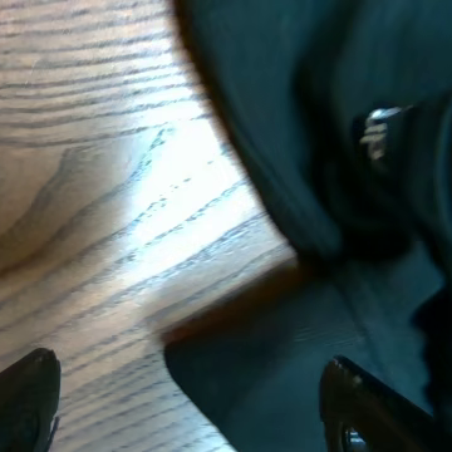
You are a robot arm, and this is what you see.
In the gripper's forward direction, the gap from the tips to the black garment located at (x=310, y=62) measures 7.8cm.
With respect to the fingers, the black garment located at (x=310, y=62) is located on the right.
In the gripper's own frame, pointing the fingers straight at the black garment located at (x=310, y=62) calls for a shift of 4.1cm right and 6.2cm up.
